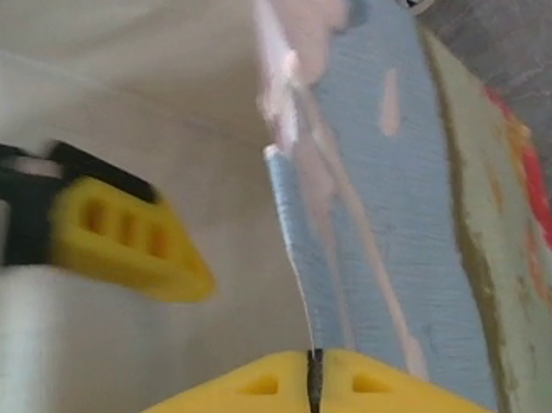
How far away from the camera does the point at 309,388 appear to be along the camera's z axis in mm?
80

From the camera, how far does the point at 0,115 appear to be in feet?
0.68

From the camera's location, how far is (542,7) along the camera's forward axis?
0.39 m

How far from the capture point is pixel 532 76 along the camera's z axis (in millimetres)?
380

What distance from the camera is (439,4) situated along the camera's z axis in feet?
1.40

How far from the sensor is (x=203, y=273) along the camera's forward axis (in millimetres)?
202

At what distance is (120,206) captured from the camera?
172mm

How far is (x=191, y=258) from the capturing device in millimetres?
196
